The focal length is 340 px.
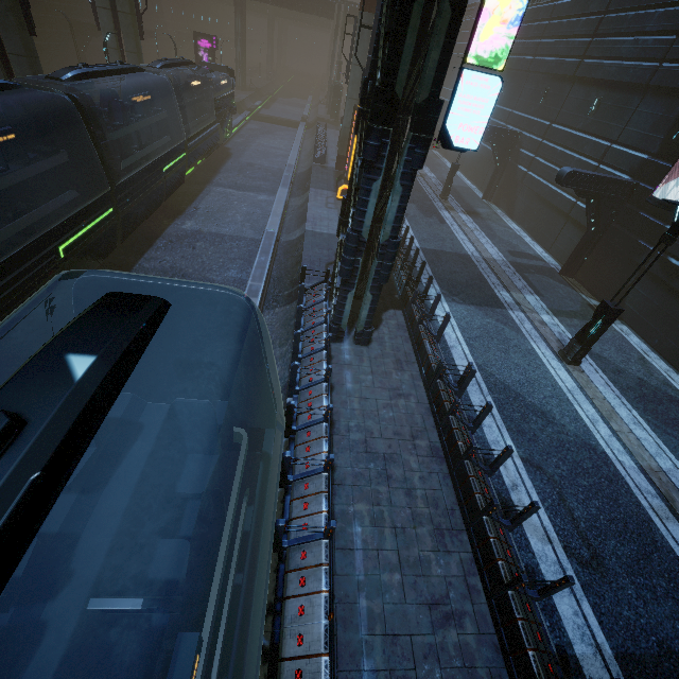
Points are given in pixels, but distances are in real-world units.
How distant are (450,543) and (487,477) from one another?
1867 mm

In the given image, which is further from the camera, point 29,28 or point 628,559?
point 29,28

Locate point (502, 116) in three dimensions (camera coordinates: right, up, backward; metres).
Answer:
(13.08, 17.94, -27.27)

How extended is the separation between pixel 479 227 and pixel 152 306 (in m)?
23.0

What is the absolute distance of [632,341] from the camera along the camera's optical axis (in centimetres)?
1437

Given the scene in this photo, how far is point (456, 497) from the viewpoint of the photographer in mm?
7633

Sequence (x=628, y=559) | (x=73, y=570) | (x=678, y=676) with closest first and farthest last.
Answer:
(x=73, y=570) → (x=678, y=676) → (x=628, y=559)

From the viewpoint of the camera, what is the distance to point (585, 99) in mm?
19234

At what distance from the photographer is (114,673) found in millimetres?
2529

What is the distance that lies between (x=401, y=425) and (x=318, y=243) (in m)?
10.4

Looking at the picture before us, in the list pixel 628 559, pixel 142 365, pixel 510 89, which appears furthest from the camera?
pixel 510 89

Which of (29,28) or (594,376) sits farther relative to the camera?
(29,28)

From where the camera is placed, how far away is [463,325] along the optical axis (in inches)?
513

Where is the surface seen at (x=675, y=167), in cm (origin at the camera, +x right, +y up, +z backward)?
(1334, 685, -1348)

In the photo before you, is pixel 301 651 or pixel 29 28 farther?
pixel 29 28

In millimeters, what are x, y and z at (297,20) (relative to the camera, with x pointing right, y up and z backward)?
(-8857, 67378, -71750)

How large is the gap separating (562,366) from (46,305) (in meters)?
16.7

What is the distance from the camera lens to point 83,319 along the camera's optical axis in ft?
8.71

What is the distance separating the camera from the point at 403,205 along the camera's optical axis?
8148 millimetres

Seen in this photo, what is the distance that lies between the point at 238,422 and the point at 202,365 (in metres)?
1.33

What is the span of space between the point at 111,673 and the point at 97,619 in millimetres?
489

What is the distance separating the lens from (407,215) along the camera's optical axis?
21.4m

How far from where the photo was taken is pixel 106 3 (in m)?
20.0
